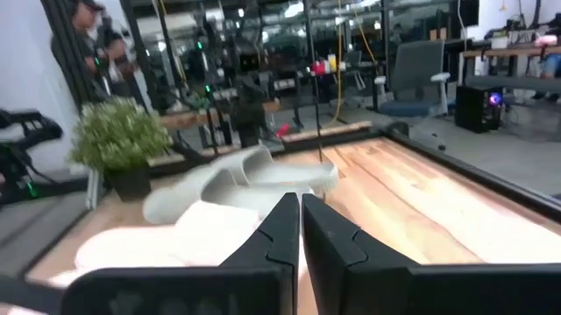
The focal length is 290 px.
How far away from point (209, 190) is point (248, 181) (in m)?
0.071

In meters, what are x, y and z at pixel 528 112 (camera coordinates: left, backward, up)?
(-2.774, -3.167, 0.481)

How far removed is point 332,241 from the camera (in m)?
0.071

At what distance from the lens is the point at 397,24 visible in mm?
4474

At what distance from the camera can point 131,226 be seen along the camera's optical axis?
51.0cm

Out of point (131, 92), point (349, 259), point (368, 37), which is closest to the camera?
point (349, 259)

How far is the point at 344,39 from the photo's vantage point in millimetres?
4692

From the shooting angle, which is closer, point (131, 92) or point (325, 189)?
point (325, 189)

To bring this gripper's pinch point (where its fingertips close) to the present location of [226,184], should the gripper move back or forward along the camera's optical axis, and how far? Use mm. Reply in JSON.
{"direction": "forward", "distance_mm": 306}

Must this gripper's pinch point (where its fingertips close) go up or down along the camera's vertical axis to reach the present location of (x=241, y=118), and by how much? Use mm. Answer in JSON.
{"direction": "up", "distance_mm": 111}

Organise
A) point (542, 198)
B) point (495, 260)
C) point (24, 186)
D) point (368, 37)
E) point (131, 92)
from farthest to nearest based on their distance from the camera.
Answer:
point (368, 37) > point (131, 92) > point (24, 186) > point (542, 198) > point (495, 260)

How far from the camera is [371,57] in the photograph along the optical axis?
4.734m

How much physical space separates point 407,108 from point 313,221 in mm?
3125

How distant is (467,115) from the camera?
3.369 metres

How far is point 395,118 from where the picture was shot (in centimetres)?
304.4

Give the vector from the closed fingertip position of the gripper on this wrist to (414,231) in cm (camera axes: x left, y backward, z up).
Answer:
(-17.3, -28.0, -8.6)

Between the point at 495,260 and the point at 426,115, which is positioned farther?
the point at 426,115

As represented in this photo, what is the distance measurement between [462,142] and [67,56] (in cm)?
348.2

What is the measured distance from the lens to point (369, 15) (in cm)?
454.2

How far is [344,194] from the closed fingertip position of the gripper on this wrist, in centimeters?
42.5

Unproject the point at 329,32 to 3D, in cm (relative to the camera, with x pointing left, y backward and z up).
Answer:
(-80.3, -466.7, 200.9)

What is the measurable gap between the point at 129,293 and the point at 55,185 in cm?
90.4

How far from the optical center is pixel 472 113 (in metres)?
3.301

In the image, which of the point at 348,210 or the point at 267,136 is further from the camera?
the point at 267,136

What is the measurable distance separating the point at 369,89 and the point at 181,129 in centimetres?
413.7

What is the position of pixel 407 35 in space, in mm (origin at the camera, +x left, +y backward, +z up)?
(-1997, -4466, 1888)

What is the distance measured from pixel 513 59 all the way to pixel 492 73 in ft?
0.775
